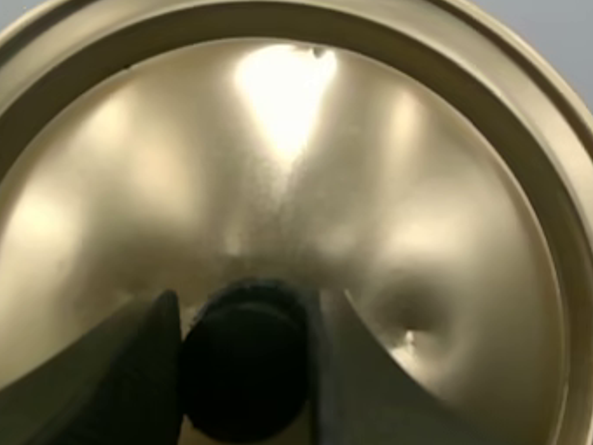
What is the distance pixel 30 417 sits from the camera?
0.078 metres

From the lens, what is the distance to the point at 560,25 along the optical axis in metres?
0.420

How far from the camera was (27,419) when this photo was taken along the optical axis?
78 mm

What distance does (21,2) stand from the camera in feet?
1.239

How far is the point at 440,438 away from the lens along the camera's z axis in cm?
6.9

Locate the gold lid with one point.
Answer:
[252, 201]
